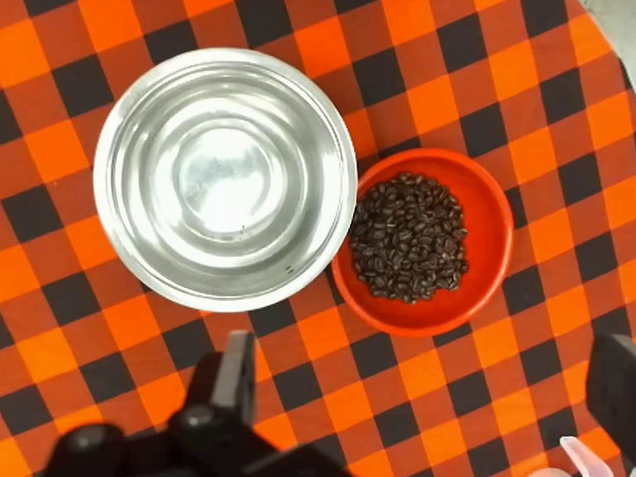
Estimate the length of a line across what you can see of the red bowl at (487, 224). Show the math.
Physical size ≈ 16.5 cm
Edge pixels: (397, 335), (458, 152)
Apparent size = √((458 − 397)² + (335 − 152)²) = 193 px
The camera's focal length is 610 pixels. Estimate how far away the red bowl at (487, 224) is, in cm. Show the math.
Depth = focal length × physical size / apparent size = 610 × 16.5 / 193 = 52.2 cm
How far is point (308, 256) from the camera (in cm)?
45.8
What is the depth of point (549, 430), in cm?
63.3
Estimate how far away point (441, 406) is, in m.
0.61
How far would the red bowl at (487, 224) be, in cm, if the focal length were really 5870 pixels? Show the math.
Depth = focal length × physical size / apparent size = 5870 × 16.5 / 193 = 501.8 cm
